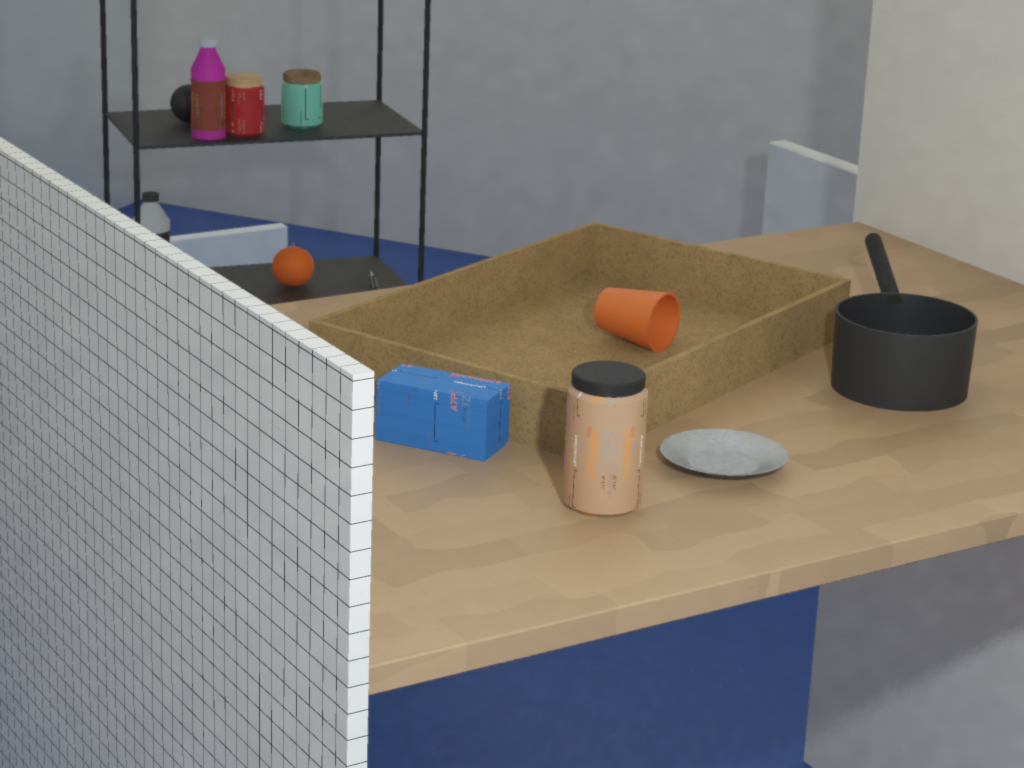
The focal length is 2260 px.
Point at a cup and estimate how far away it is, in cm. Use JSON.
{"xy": [639, 316], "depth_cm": 280.2}
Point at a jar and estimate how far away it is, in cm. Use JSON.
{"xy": [605, 438], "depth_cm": 229.8}
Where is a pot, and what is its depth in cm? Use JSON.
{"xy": [901, 358], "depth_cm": 264.9}
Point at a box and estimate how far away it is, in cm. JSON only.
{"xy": [443, 412], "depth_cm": 247.0}
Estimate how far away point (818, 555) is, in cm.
226.2
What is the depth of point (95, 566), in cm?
248.7
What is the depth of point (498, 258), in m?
2.945
